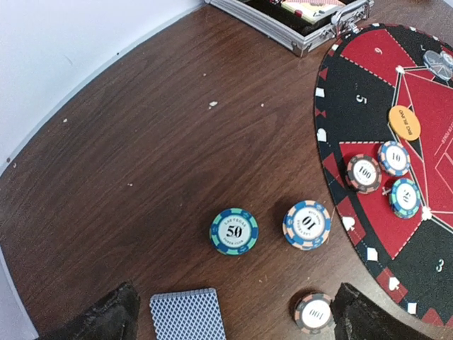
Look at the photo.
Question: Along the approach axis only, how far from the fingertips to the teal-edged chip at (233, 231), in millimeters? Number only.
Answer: 100

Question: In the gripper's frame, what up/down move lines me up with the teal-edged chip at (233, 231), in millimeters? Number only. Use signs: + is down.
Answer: 39

